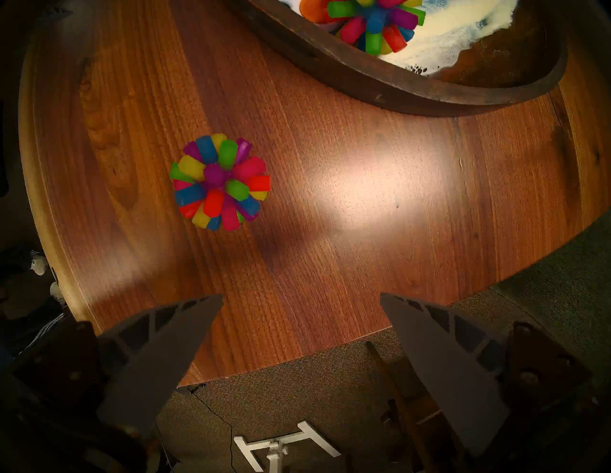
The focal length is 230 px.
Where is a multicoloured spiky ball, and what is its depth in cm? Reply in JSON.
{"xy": [221, 184], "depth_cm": 15.5}
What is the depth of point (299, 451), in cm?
129.5
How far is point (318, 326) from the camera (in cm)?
24.5
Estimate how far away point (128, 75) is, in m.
0.186
